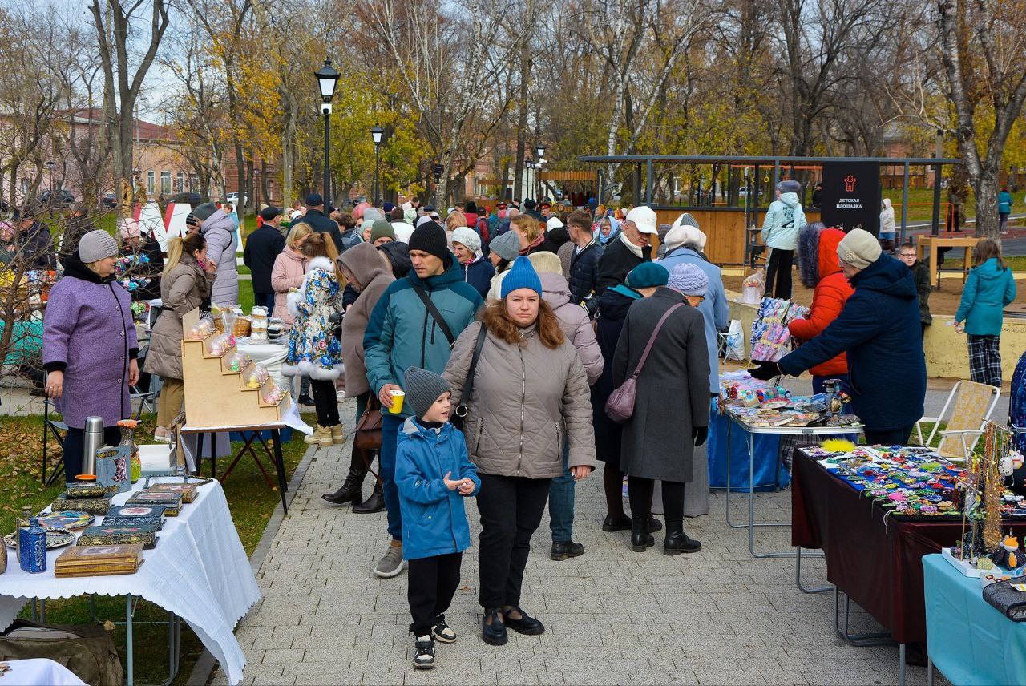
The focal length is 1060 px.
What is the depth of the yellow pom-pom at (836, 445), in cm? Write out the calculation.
Opposite edges: (820, 446), (855, 446)
True size ≈ 18.5 cm
Size in the image = 855 - 820 = 35 px
Distance from the camera = focal length × true size / size in the image = 1060 × 18.5 / 35 = 560.3 cm
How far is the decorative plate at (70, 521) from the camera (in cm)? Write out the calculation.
Opposite edges: (38, 519), (94, 519)
True size ≈ 23.6 cm
Size in the image = 94 - 38 = 56 px
Distance from the camera = focal length × true size / size in the image = 1060 × 23.6 / 56 = 446.7 cm
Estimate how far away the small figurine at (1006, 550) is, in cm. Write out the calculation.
Opposite edges: (1008, 534), (1008, 569)
True size ≈ 13.2 cm
Size in the image = 569 - 534 = 35 px
Distance from the camera = focal length × true size / size in the image = 1060 × 13.2 / 35 = 399.8 cm
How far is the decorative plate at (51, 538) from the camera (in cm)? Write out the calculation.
Opposite edges: (3, 539), (74, 539)
True size ≈ 28.8 cm
Size in the image = 74 - 3 = 71 px
Distance from the camera = focal length × true size / size in the image = 1060 × 28.8 / 71 = 430.0 cm
